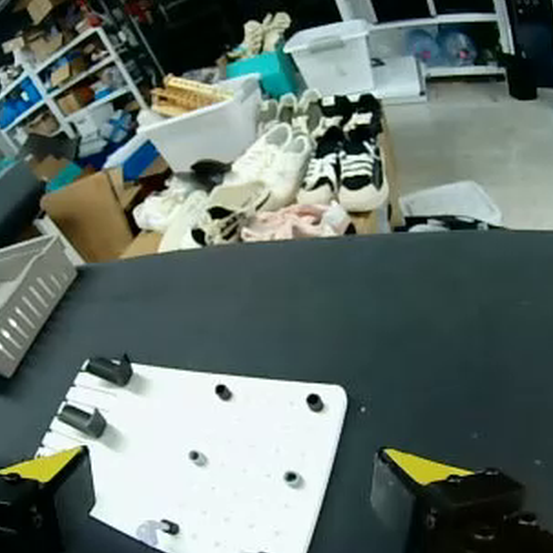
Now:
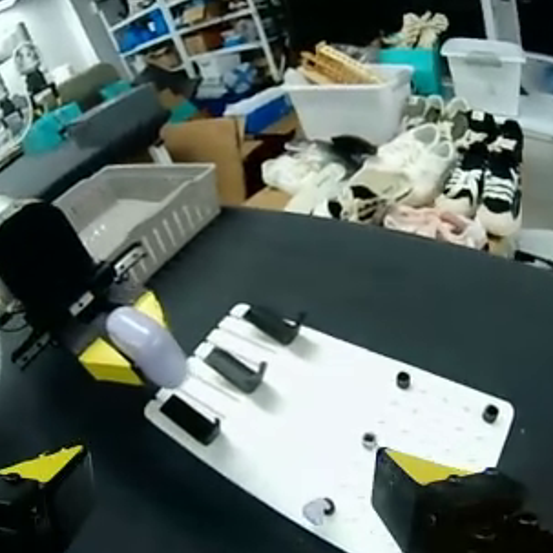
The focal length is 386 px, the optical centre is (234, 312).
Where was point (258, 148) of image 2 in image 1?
[139, 193]
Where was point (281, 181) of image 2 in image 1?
[152, 222]
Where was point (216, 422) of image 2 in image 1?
hidden
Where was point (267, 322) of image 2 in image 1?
[101, 369]
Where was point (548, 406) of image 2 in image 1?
[395, 375]
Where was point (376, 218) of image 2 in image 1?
[238, 232]
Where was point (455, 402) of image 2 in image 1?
[279, 400]
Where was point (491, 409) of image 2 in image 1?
[313, 398]
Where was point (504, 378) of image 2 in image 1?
[338, 360]
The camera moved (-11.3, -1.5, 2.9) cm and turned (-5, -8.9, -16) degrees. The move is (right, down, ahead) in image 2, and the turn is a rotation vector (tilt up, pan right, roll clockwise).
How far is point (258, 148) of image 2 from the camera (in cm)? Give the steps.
Same point in image 1: (139, 193)
Lens distortion: too large to triangulate
Estimated depth: about 180.9 cm
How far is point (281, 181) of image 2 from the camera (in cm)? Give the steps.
Same point in image 1: (152, 222)
Lens distortion: too large to triangulate
Estimated depth: about 104.9 cm
